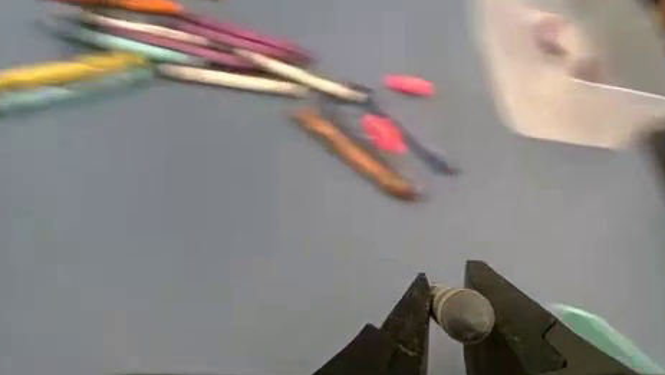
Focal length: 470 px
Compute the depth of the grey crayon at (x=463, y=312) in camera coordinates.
about 3.1 inches
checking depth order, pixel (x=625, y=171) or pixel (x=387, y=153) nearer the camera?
pixel (x=387, y=153)
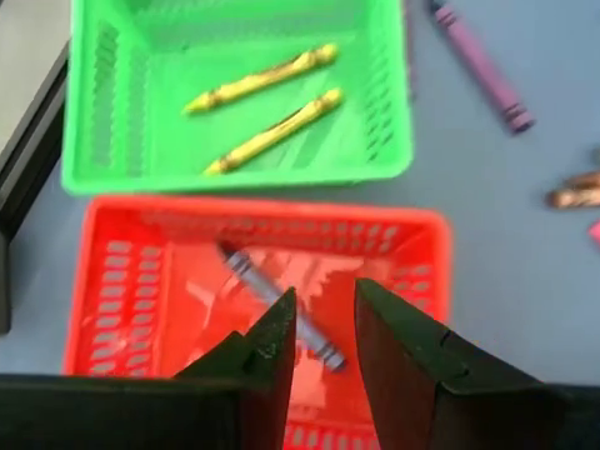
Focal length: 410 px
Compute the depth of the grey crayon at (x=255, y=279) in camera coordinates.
about 8.2 inches
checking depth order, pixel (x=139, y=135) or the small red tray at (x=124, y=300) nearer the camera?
the small red tray at (x=124, y=300)
